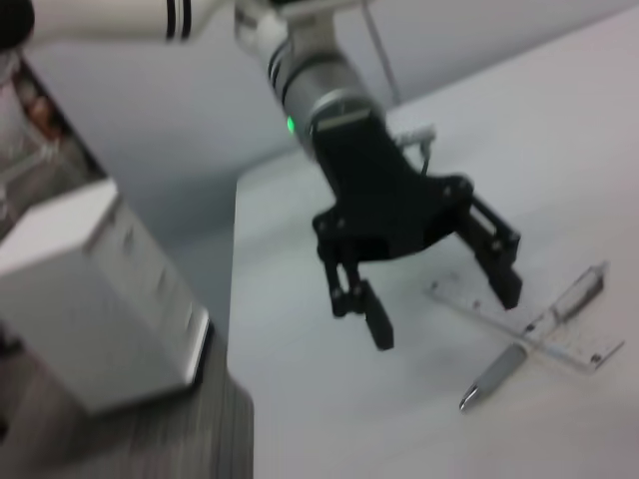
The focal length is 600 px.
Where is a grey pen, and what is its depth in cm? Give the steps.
Location: (515, 354)
Edge pixels: (460, 410), (523, 347)
Apparent size = √((523 - 460)² + (410 - 347)²) = 89 px
True size ≈ 5.6 cm
Depth = focal length · true size / apparent size = 600 · 5.6 / 89 = 37.8 cm
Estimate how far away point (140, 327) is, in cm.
155.6
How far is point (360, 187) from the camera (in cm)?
34.1
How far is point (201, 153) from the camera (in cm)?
82.1
